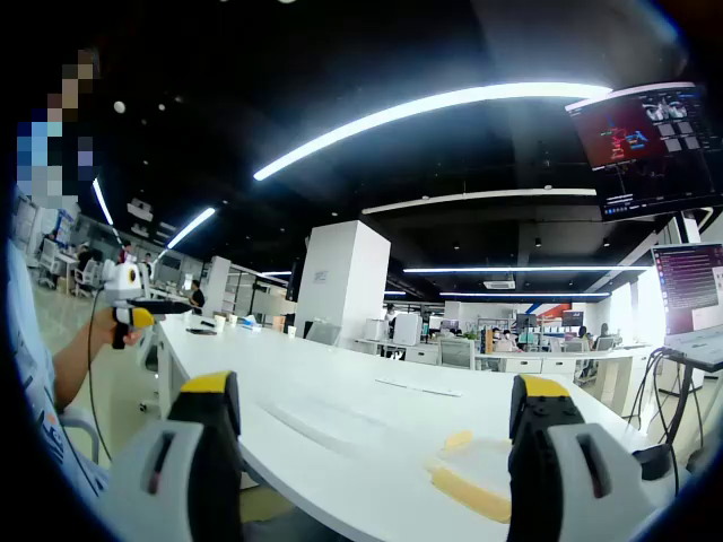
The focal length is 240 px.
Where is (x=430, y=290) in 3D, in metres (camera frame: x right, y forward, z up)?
(1.303, 5.430, -0.376)

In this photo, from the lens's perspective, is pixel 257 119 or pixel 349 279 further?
pixel 349 279

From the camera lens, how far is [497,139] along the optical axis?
2.105 meters

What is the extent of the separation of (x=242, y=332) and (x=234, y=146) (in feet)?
8.872

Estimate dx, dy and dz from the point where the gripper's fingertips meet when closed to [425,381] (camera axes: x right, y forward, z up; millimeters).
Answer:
(175, 679, -340)

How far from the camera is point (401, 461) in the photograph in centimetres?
24.8

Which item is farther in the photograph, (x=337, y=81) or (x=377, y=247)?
(x=377, y=247)

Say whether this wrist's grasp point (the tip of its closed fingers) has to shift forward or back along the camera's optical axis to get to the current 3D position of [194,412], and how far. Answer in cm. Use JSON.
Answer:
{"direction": "back", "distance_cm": 6.9}

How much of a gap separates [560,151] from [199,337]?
3590 mm

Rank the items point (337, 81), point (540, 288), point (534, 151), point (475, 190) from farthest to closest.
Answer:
point (540, 288) → point (475, 190) → point (534, 151) → point (337, 81)

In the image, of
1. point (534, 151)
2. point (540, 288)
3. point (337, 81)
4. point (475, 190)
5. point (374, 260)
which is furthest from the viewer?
point (540, 288)

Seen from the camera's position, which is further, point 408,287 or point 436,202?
point 408,287

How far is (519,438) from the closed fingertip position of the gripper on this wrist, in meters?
0.079

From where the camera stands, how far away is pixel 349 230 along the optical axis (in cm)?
376.1

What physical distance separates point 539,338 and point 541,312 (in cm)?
93.5

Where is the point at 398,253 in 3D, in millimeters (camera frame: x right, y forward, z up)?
(502, 5121, 458)

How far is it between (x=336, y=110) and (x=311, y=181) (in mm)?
1336

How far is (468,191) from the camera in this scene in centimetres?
305.2

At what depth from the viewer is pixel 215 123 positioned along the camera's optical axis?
2080mm

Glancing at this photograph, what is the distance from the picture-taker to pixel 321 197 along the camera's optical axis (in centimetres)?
358.7

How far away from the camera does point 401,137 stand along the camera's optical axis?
238.8 centimetres

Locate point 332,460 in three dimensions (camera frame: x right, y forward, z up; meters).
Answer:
(-0.055, 0.234, -0.239)

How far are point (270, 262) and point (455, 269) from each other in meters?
4.487

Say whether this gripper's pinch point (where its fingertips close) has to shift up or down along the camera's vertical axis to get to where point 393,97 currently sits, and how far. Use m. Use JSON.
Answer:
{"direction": "up", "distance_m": 1.813}

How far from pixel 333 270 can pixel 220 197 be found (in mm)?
2616

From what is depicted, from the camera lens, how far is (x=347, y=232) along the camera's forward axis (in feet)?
12.387

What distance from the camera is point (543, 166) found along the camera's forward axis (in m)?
2.189
